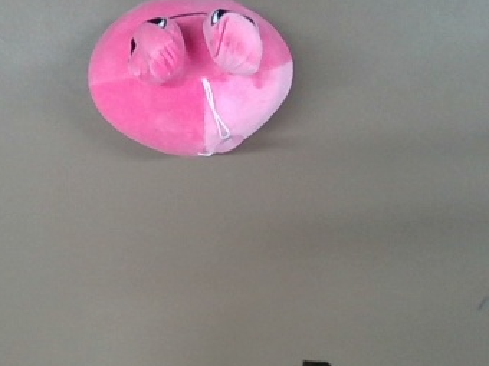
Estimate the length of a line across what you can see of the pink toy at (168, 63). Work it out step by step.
Physical span: about 16.7 cm
Edges: (106, 32), (271, 114)
Span in pixels = sqrt((271 - 106)^2 + (114 - 32)^2) = 184 px
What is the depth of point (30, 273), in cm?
65.7
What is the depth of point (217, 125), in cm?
48.7
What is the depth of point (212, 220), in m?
0.633
